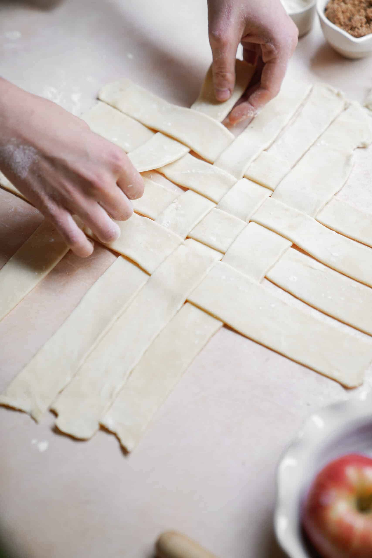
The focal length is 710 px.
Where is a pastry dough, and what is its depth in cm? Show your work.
Location: (131, 339)
Opposite edges: (62, 431), (201, 245)
Span in the image = sqrt((201 - 62)^2 + (431 - 245)^2) = 232 px
Physical span: about 17.0 cm
Distance = focal length * physical span / span in the image = 710 * 17.0 / 232 = 52.0 cm
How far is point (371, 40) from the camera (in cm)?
63.9
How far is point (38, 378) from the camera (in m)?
0.508
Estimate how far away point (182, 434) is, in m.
0.497
